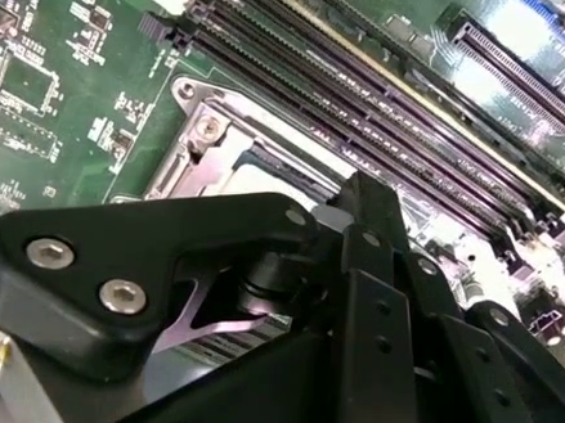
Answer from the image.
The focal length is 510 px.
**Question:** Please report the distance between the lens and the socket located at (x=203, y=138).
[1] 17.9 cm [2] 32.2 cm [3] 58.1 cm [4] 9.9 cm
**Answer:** [1] 17.9 cm

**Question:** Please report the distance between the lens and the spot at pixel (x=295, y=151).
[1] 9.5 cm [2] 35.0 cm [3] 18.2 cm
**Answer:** [3] 18.2 cm

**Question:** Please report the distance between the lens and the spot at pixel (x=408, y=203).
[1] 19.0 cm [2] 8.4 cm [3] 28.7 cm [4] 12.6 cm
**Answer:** [1] 19.0 cm

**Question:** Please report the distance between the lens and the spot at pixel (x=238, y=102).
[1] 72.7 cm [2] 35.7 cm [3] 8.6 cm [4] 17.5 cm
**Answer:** [4] 17.5 cm

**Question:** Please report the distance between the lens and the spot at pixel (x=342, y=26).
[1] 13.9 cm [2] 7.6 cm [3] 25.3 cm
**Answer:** [1] 13.9 cm

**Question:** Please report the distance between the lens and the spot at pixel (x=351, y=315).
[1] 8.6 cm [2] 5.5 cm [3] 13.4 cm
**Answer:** [1] 8.6 cm

